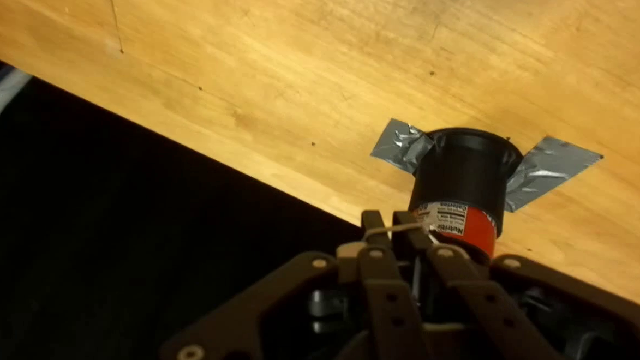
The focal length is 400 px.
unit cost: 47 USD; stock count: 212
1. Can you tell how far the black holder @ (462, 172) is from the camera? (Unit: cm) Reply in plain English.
It's roughly 34.1 cm from the lens.
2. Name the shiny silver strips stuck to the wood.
Duct tape
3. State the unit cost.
47 USD
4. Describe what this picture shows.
A dark gripper reaches toward a container with a red and white label sitting in a black cup-shaped holder, which is on a wooden surface with silver tape at its sides.
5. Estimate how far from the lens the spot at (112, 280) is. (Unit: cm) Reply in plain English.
64.7 cm, roughly.
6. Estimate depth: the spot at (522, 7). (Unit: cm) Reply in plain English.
24.9 cm.
